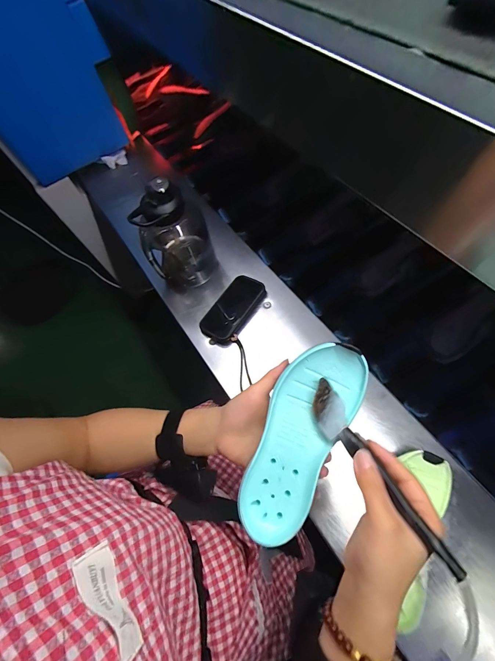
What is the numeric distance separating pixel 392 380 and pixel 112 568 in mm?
543

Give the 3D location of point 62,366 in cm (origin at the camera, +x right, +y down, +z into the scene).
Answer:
(-120.0, 23.5, 189.9)

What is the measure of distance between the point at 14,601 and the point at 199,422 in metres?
0.198

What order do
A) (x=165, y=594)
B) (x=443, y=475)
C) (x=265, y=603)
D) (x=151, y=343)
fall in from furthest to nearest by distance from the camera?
(x=151, y=343) → (x=443, y=475) → (x=265, y=603) → (x=165, y=594)

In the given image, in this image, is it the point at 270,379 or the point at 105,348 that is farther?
the point at 105,348

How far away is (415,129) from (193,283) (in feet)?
1.932

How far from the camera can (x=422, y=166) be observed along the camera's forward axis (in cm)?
63.5

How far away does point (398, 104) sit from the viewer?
24.22 inches

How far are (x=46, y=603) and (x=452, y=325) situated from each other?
68.4 cm

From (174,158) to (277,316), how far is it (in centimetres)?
82.1

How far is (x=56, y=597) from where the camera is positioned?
17.0 cm

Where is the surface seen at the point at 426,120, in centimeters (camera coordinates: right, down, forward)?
(37.4, -43.8, 61.1)

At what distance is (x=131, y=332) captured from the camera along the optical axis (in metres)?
1.708

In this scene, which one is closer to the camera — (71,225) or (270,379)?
(270,379)

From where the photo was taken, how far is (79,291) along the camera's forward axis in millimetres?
1670

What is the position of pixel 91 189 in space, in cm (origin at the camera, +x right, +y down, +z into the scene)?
(-50.2, -45.3, 94.2)

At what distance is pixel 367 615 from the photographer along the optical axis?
0.219m

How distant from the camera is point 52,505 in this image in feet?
0.673

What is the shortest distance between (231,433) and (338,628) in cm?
17.7

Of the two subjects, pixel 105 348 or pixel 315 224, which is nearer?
pixel 315 224

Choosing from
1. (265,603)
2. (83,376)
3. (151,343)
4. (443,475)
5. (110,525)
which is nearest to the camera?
(110,525)

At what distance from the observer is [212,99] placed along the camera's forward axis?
44.81 inches

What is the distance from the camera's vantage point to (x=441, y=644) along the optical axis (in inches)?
14.66
